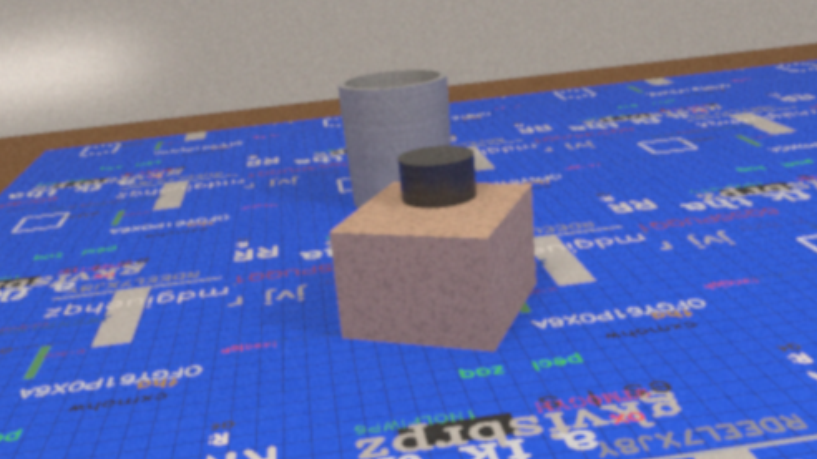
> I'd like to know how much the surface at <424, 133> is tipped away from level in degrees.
89 degrees.
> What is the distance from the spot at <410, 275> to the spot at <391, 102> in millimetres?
162 millimetres.
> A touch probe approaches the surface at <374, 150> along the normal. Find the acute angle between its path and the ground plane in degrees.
2 degrees.
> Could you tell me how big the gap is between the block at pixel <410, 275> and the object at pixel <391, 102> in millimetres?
89 millimetres.
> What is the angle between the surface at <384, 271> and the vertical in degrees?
0 degrees.
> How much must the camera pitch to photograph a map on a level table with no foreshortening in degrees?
71 degrees.
